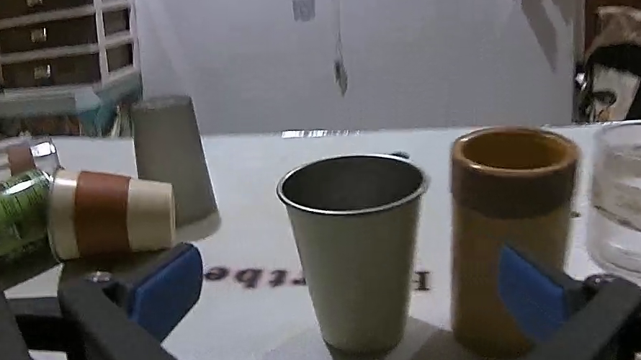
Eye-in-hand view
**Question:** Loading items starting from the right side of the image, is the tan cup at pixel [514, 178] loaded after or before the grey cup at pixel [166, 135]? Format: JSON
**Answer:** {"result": "before"}

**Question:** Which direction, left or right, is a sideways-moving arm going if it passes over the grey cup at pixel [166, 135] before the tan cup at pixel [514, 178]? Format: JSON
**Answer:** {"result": "right"}

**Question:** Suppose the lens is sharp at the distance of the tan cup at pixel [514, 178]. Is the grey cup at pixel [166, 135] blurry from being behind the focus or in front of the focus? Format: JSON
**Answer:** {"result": "behind the focus"}

